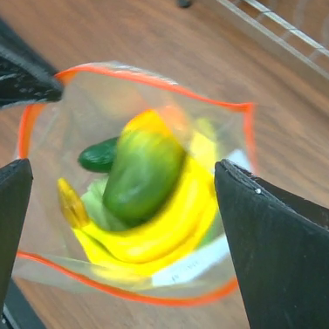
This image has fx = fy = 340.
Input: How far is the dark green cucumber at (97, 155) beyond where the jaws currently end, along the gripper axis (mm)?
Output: 112 mm more.
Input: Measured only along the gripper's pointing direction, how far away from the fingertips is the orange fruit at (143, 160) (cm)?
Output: Roughly 8.3 cm.
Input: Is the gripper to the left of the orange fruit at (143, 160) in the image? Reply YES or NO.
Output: YES
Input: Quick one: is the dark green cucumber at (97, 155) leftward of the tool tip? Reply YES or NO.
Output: YES
